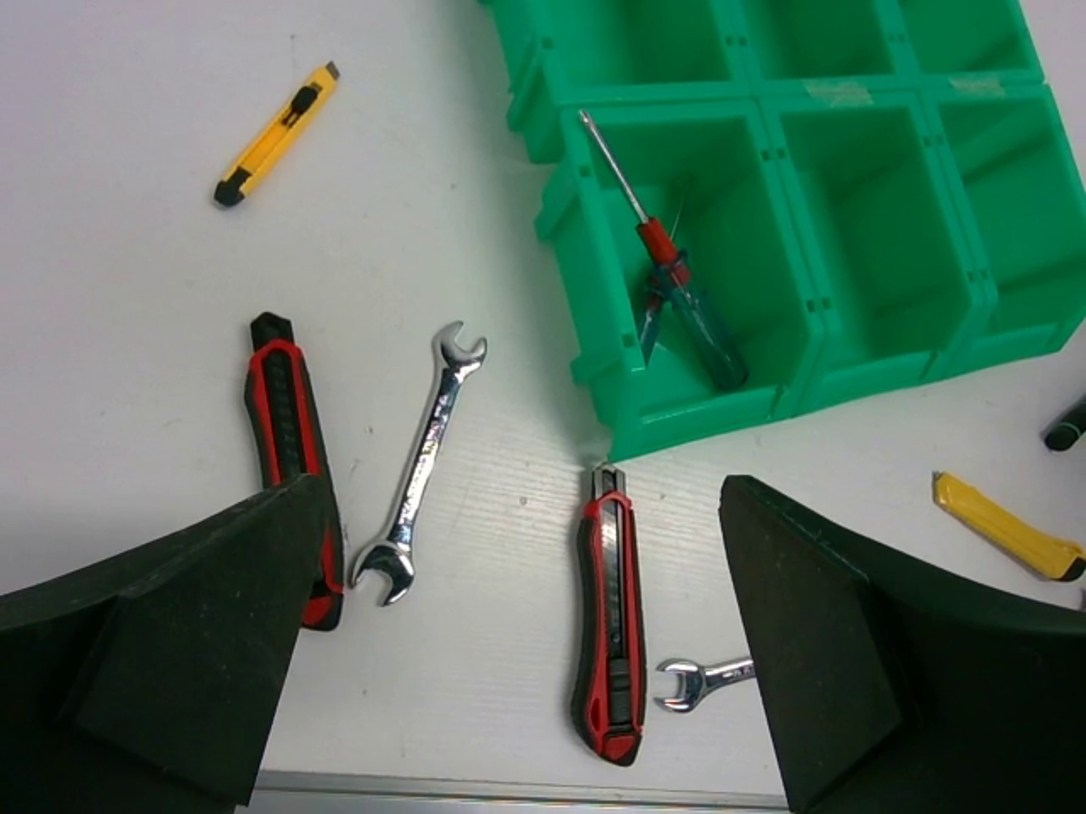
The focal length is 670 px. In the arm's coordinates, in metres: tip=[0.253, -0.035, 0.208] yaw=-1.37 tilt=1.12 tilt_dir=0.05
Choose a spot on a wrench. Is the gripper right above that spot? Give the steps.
Wrench: at (391, 555)
Going straight down, the gripper lands at: (419, 528)
Offset right in the picture ≈ -0.015 m
Offset up in the picture ≈ -0.013 m
Picture right, in the arm's axes = (cos(yaw), sin(yaw)) = (cos(-1.37), sin(-1.37)) = (0.199, -0.980)
Picture up, in the arm's axes = (-sin(yaw), cos(yaw)) = (0.980, 0.199)
Move = offset right * picture right + offset up * picture up = -0.015 * (0.199, -0.980) + (-0.013) * (0.980, 0.199) = (-0.016, 0.012) m
Target = tip + move = (0.253, -0.035) + (-0.016, 0.012) = (0.237, -0.023) m
Length of the move = sqrt((-0.016)^2 + 0.012^2) = 0.02000 m
Lined up (within 0.02 m)? 0.02000 >= 0.02, so no
